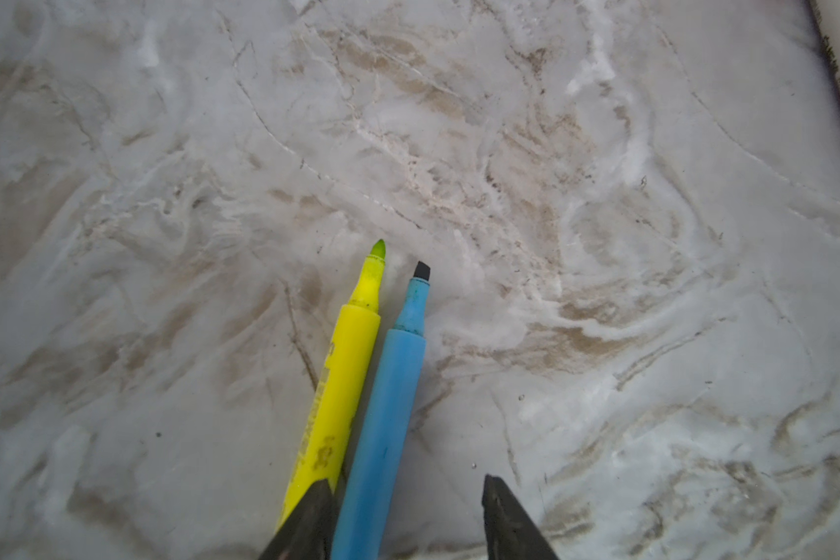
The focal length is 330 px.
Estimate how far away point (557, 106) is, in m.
0.148
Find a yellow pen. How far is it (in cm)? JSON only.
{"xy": [349, 369], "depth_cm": 11.4}
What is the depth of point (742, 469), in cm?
12.4
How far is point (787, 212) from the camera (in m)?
0.142
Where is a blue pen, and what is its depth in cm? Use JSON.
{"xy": [389, 410], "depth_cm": 11.3}
